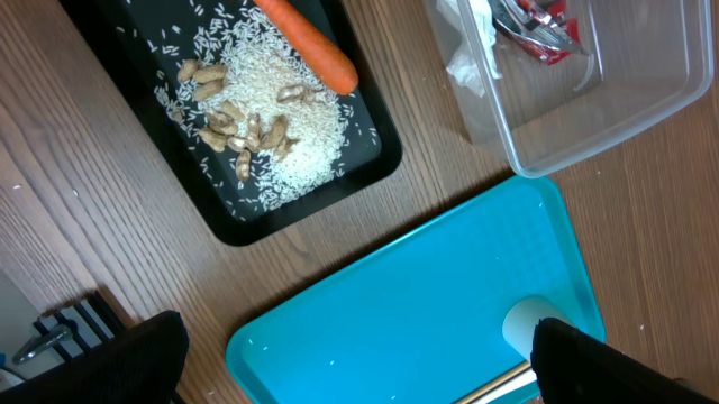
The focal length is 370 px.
In the pointing direction, the distance still to close between the jaws and the carrot at [328, 62] is 26.0 cm.
The end effector points straight at the carrot at [328, 62] after shifting 2.7 cm to the left and 4.3 cm up.
Along the gripper's pointing direction, the black tray at [240, 225] lies ahead of the fingertips by 24.2 cm.
For alignment with the black tray at [240, 225], the direction of travel is left.
